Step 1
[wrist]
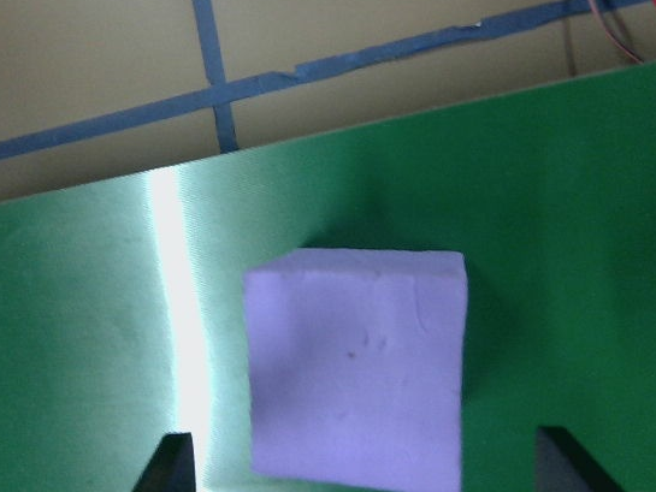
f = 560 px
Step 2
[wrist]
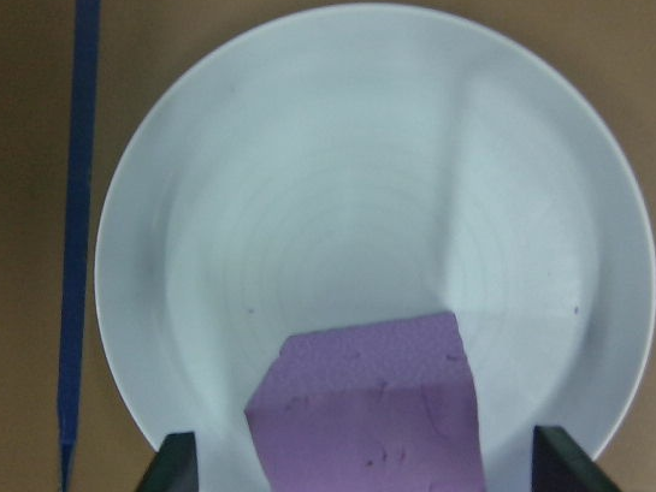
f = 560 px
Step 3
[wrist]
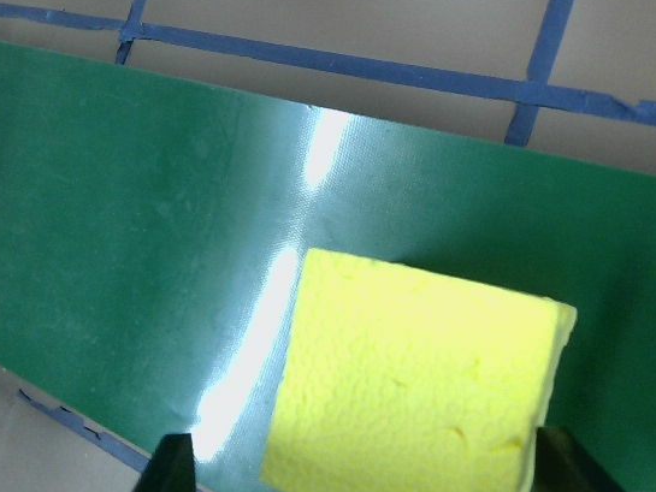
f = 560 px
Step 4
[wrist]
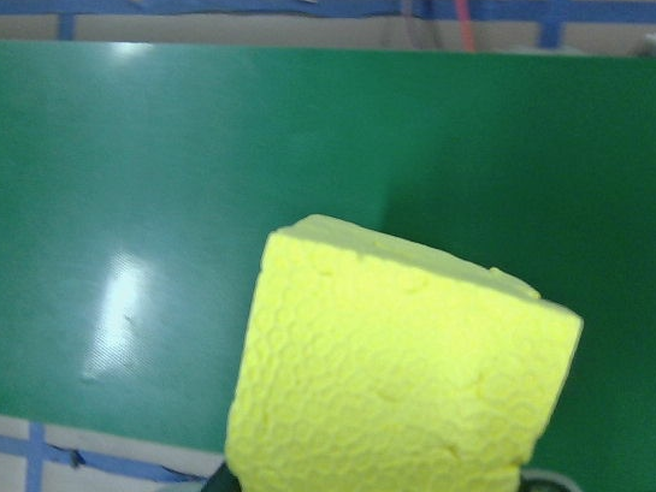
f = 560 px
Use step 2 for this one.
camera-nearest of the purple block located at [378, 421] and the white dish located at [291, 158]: The purple block
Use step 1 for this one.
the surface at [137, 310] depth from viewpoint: 22.5 cm
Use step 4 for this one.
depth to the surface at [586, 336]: 18.1 cm
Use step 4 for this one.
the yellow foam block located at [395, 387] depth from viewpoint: 11.1 cm
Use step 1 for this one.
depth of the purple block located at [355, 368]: 15.8 cm
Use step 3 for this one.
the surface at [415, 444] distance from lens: 13.6 cm
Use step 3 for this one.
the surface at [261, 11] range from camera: 30.5 cm
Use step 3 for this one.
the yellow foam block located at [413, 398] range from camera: 13.7 cm
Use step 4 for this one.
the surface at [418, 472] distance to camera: 11.1 cm
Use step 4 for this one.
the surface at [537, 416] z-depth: 10.9 cm
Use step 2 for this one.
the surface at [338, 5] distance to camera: 18.8 cm
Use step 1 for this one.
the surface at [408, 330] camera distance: 15.5 cm
